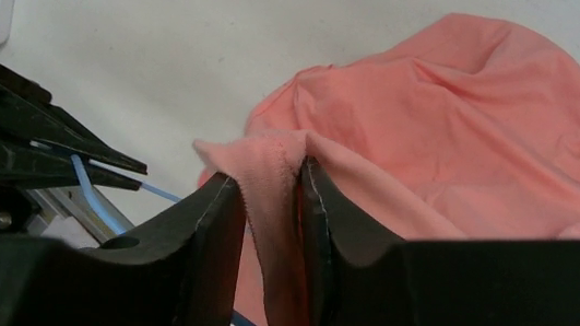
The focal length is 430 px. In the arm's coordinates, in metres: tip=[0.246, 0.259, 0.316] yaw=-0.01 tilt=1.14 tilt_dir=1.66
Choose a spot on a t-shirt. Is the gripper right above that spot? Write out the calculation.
T-shirt: pixel (456, 124)
Where the gripper would land: (273, 165)
Offset right in the picture: about 0.110 m
Offset up in the picture: about 0.075 m
Picture right, in the arm's axes = (cos(yaw), sin(yaw)) = (cos(-0.01), sin(-0.01)) = (1.000, -0.010)
Picture up, in the arm's axes = (-sin(yaw), cos(yaw)) = (0.010, 1.000)
Move = offset right * picture right + offset up * picture up = 0.110 * (1.000, -0.010) + 0.075 * (0.010, 1.000) = (0.111, 0.074) m
Goal = tip + move = (0.246, 0.259) + (0.111, 0.074) = (0.357, 0.333) m
Distance to move = sqrt(0.111^2 + 0.074^2) = 0.133 m
Lined up (within 0.02 m)? 0.133 >= 0.02, so no
